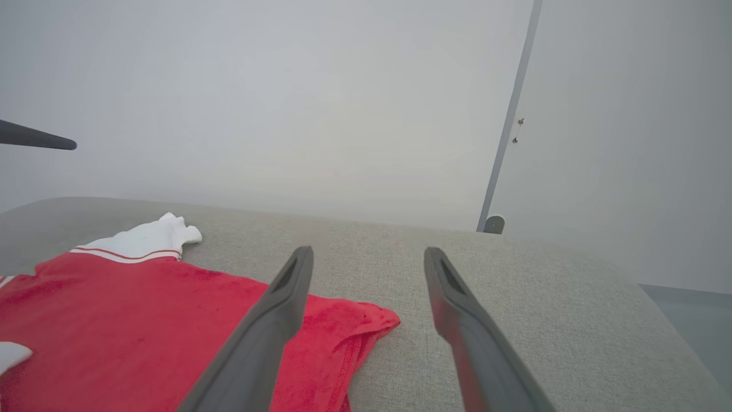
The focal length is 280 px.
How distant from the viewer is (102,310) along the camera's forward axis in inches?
11.24

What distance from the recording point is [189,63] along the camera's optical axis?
21.26 inches

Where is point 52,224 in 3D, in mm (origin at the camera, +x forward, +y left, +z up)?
(465, 544, -33)

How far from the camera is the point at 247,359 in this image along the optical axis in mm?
65

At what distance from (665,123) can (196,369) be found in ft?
2.725

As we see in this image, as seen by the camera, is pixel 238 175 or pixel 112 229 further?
pixel 238 175

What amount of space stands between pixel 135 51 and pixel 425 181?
25.24 inches

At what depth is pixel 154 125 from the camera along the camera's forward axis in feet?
2.027

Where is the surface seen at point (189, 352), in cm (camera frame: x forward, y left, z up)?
(24.7, 15.7, -13.2)

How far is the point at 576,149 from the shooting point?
57.0 cm

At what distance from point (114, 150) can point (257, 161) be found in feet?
1.189

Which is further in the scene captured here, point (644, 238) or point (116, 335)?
point (644, 238)

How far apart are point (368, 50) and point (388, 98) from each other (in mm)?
90

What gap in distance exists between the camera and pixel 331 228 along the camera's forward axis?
1.405 ft

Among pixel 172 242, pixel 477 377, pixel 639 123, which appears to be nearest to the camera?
pixel 477 377

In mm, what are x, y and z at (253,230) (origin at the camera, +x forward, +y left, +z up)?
(420, 167, -39)

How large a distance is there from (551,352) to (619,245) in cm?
60.7

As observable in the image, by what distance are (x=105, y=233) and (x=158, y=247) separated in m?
0.151

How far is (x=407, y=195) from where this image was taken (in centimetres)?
63.1

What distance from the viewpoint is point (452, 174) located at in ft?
1.937

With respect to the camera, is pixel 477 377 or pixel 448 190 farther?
pixel 448 190

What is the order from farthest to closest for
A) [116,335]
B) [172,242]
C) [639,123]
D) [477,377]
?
[639,123], [172,242], [116,335], [477,377]

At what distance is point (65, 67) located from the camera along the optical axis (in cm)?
56.9
